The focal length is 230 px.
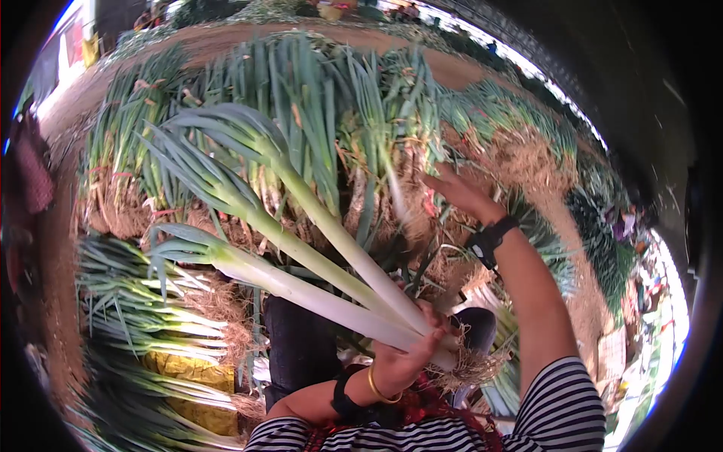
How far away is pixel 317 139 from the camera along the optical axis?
752mm

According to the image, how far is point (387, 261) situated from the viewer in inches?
30.93

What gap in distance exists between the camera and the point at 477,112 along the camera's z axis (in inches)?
68.42

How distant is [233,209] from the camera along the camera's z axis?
26.4 cm

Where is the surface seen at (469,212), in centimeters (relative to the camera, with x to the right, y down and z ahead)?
(19.0, -1.3, 34.1)

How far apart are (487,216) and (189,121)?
596mm

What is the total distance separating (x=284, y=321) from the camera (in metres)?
0.371

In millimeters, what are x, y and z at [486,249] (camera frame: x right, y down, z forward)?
(221, 48, 333)

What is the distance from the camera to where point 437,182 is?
37.4cm

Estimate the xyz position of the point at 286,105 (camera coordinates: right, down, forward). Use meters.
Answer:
(-0.222, -0.389, 0.691)

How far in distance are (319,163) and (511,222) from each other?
24.83 inches

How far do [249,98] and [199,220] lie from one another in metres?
0.485

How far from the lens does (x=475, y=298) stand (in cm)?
73.9

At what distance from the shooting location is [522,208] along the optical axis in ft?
4.751

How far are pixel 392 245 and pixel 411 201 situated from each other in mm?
170

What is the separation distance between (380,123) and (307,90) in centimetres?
28.3

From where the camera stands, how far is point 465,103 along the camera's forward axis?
192.2 centimetres
